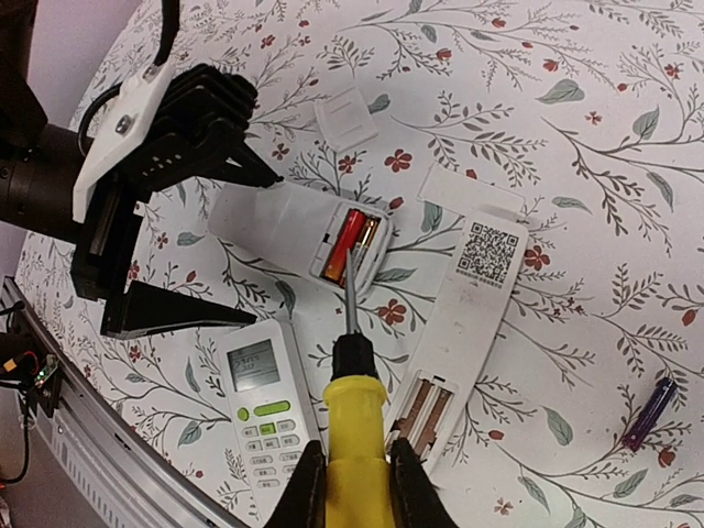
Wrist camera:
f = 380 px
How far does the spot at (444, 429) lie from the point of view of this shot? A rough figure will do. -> 173 mm
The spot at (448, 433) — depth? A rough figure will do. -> 171 mm
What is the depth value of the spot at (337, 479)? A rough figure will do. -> 73 mm
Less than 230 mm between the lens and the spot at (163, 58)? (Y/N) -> Y
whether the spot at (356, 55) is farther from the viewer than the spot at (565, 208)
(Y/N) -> Y
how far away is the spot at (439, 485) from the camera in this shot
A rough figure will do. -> 184 mm
